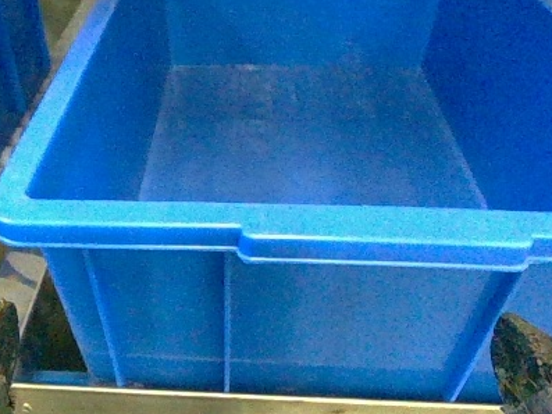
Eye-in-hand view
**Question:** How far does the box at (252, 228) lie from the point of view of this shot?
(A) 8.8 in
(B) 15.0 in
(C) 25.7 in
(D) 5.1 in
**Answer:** (A)

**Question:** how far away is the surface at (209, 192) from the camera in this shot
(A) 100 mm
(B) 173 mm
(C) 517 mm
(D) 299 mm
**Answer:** (C)

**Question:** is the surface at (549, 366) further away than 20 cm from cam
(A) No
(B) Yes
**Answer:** (A)

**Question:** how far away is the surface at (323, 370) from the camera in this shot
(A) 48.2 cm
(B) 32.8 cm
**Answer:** (B)

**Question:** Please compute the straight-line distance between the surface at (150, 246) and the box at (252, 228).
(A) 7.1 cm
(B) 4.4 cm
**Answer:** (B)

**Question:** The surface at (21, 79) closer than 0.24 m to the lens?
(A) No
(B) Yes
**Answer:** (A)

